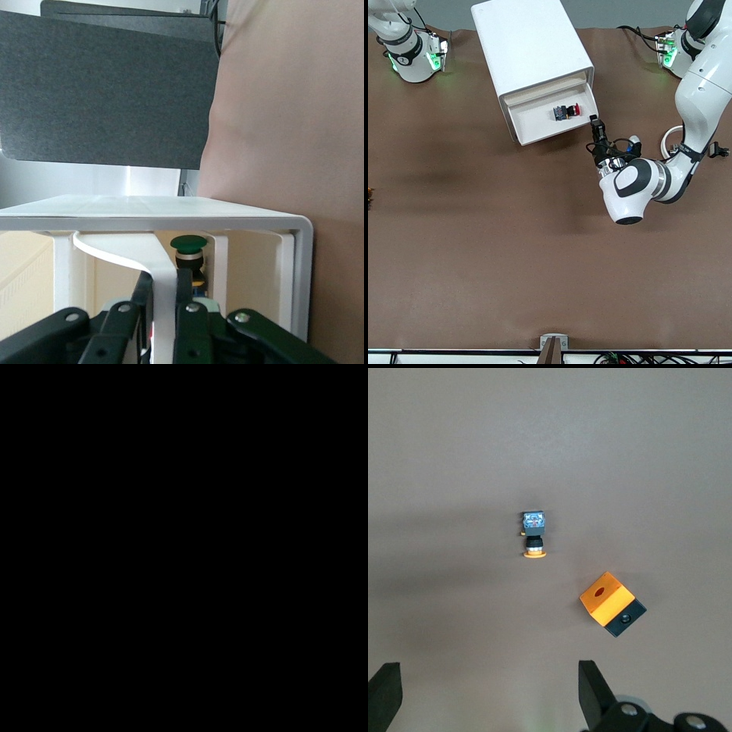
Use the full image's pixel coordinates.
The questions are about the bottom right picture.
[request] How far to go forward till I'm level with the yellow-capped button at 533,533?
[reply] The yellow-capped button at 533,533 lies ahead of the gripper tips, along the gripper axis, by 0.347 metres.
[request] Compute the up-down displacement of the yellow-capped button at 533,533 from the gripper's pointing axis in the tool frame.
[reply] For the arm to point straight at the yellow-capped button at 533,533, its up/down shift in the gripper's own frame is 0.058 metres up.
[request] From the wrist camera view, is the yellow-capped button at 533,533 on the gripper's left side? Answer yes or no.
[reply] no
